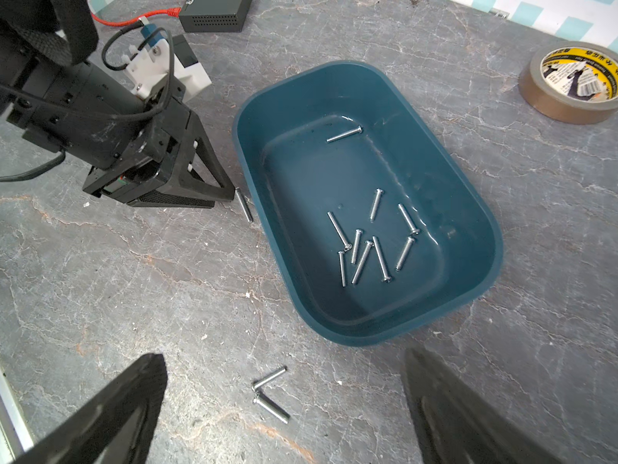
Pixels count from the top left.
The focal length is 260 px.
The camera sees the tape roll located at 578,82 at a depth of 12.8 inches.
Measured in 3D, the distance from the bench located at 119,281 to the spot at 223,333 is 5.2 inches.
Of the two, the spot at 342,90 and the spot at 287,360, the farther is the spot at 342,90.
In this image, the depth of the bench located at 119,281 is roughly 10.4 inches.
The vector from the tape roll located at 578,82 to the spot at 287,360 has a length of 17.0 inches.
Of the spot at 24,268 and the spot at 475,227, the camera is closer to the spot at 475,227.
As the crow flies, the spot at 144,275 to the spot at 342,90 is 11.7 inches.
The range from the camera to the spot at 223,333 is 9.8 inches.
